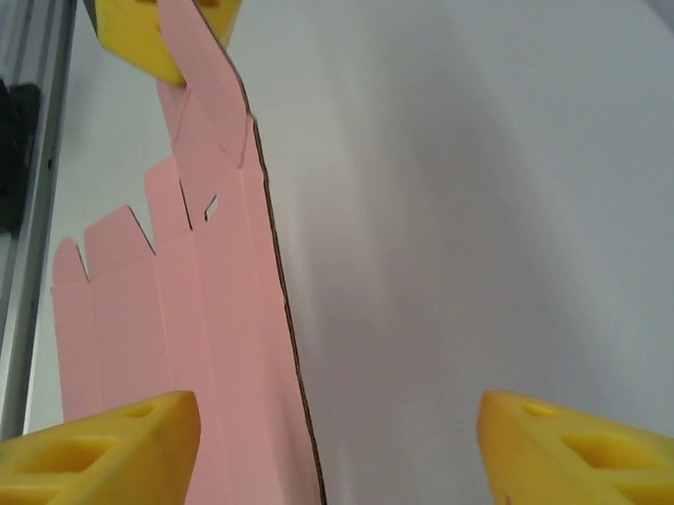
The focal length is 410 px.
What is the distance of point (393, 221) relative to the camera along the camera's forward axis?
1.219 feet

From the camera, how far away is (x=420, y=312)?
33.3 centimetres

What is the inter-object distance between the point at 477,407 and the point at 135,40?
301mm

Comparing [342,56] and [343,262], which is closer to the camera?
[343,262]

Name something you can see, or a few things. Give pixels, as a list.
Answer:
- pink sheet (210, 347)

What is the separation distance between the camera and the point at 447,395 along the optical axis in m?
0.305

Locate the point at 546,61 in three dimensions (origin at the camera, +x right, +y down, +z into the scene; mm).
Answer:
(227, -209, 447)

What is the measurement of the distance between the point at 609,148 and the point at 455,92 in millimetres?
160

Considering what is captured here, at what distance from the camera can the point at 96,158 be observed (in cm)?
42.0

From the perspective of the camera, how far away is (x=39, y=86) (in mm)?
472

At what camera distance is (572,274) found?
339 millimetres

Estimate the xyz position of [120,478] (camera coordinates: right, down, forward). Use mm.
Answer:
(-33, 34, 62)

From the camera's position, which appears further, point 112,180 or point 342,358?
point 112,180

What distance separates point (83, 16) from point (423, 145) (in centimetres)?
47.8

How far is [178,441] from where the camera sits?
0.082 m

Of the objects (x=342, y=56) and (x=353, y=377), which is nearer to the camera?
(x=353, y=377)

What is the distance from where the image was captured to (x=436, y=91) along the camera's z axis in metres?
0.438

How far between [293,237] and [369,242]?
6.8 cm
